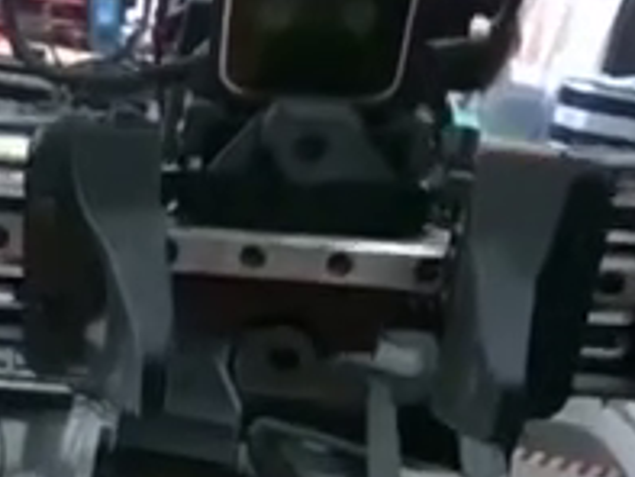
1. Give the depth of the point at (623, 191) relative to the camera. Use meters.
0.26 m
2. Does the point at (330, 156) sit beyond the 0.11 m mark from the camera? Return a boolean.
true
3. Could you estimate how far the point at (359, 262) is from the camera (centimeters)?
25 cm
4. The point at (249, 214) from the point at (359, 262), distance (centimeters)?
3 cm
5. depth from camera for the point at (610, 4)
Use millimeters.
4609 mm
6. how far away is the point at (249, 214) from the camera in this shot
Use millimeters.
252 mm
